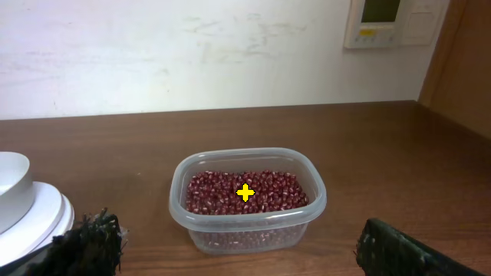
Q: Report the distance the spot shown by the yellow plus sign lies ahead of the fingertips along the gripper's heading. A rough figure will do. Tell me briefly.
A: Something like 17 cm.
